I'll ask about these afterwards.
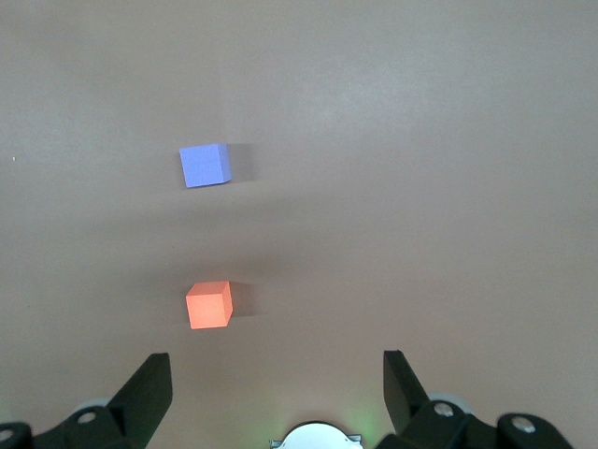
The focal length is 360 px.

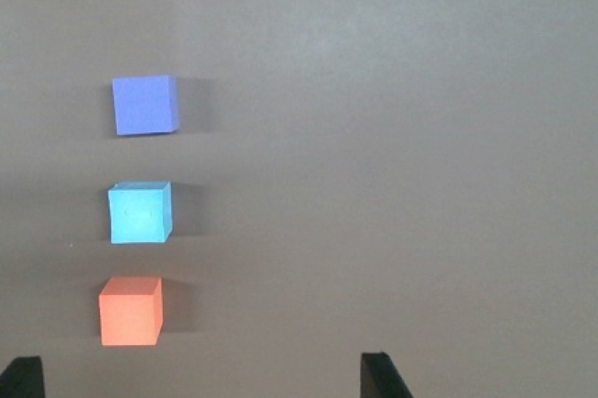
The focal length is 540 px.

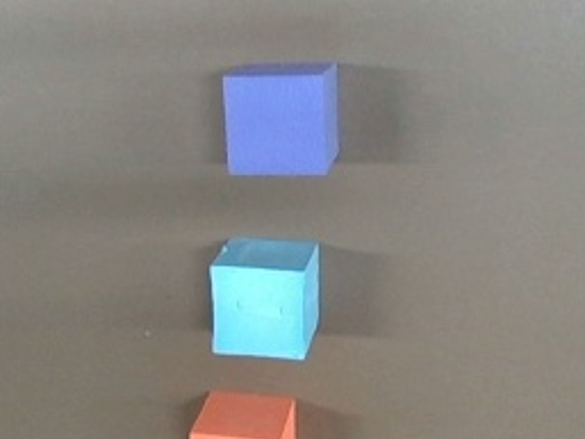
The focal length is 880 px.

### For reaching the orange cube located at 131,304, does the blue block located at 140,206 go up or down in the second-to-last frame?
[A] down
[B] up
A

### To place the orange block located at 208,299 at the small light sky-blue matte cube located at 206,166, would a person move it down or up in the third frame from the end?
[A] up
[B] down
A

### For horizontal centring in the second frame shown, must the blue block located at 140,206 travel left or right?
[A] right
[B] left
A

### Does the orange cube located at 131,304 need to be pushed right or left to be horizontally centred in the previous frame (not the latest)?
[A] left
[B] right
B

